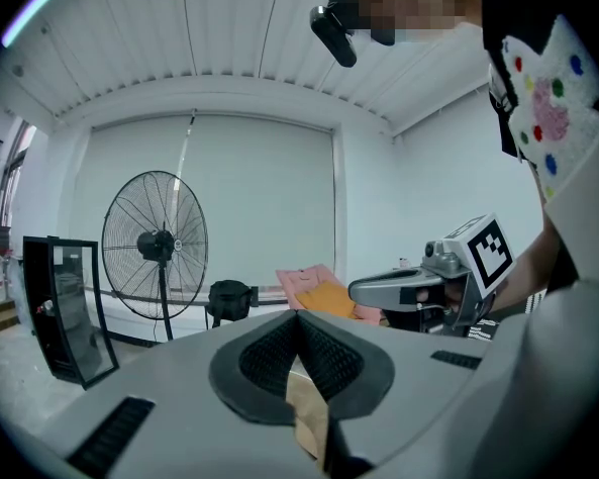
Point to a large pale blind, then give the depth in feet. It may not be in the frame, in which case answer None.

[259, 199], 5.0 ft

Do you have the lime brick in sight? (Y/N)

N

Find the distance between the black pedestal fan and the camera. It may not be in the frame, in which case answer None.

Roughly 2.1 ft.

What depth does the camera see point [425, 234] at?

It's roughly 5.3 ft from the lens.

Depth estimate for point [248, 297], please.

Roughly 4.4 ft.

